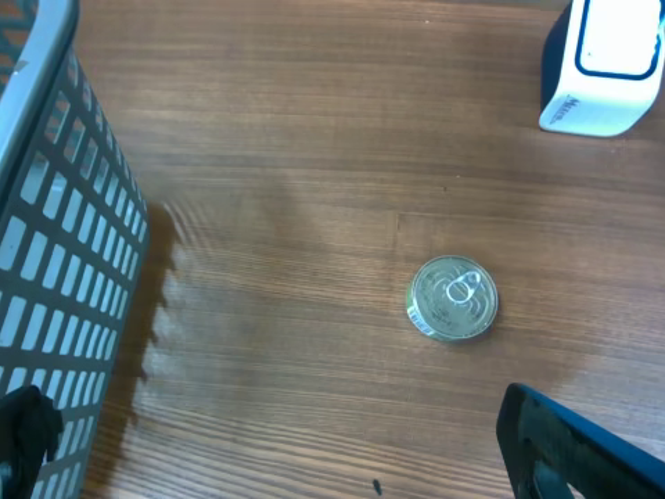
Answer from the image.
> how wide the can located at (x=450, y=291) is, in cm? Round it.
About 8 centimeters, judging by the image.
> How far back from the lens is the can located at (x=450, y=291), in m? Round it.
I'd estimate 0.40 meters.
